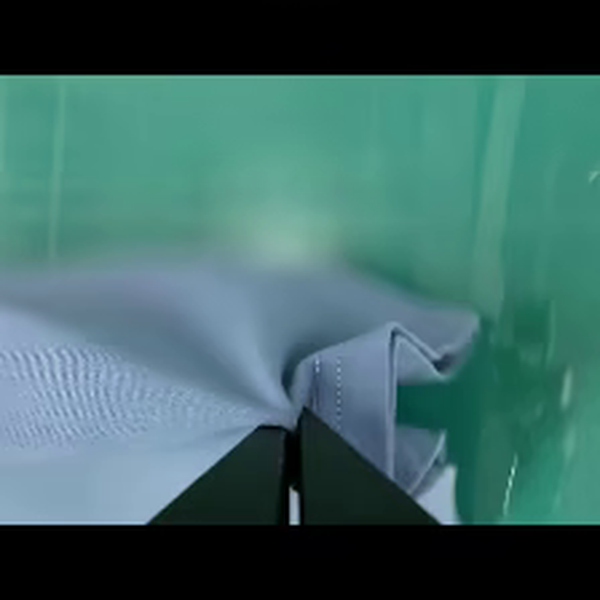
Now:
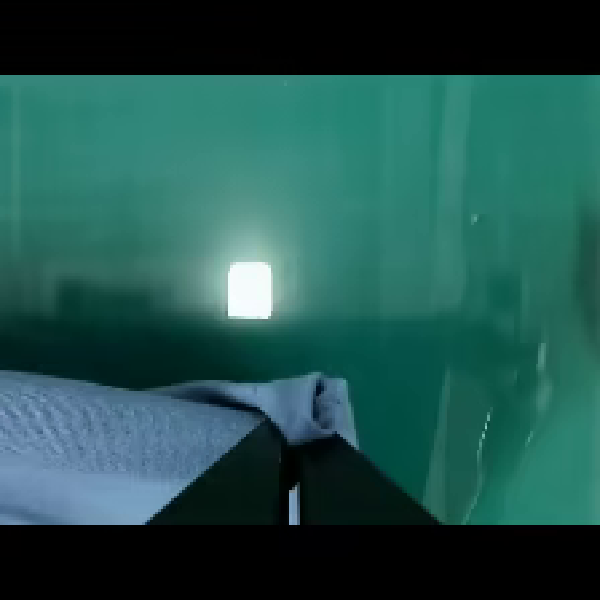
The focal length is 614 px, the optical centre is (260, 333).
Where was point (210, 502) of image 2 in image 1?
on the gripper
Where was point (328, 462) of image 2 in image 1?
on the gripper
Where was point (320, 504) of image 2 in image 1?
on the gripper
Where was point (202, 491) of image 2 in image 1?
on the gripper
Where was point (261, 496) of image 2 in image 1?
on the gripper
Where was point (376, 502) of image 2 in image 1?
on the gripper
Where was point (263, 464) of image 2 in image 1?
on the gripper
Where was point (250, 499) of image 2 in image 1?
on the gripper
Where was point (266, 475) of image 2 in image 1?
on the gripper
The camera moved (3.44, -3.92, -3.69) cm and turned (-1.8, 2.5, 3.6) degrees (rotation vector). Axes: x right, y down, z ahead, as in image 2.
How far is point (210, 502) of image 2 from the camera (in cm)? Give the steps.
Match in image 1: it moves with the camera, so can't triangulate
Depth by eye ≈ 11.1 cm
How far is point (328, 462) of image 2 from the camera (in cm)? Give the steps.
Match in image 1: it moves with the camera, so can't triangulate
Depth by eye ≈ 13.0 cm
